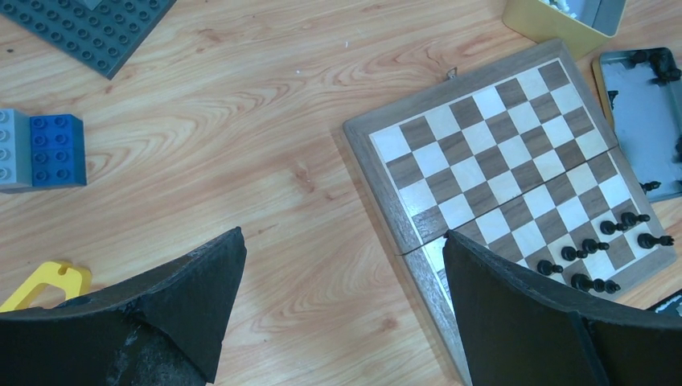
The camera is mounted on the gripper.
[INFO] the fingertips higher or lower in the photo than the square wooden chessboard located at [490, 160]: lower
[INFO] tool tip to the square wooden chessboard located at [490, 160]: 271 mm
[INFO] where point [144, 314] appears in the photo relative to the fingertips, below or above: below
